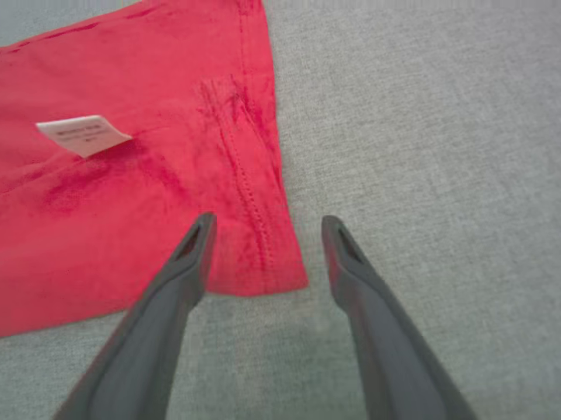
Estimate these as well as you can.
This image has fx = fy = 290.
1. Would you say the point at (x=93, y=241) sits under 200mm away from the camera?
yes
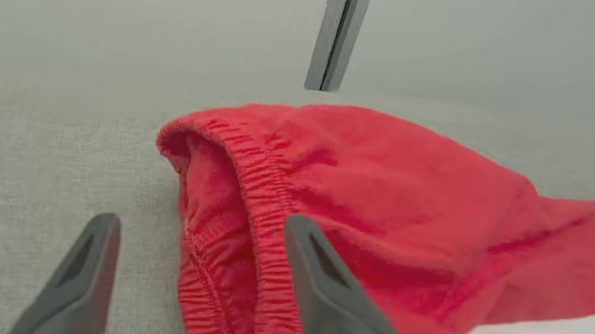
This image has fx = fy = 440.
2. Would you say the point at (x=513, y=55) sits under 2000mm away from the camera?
yes
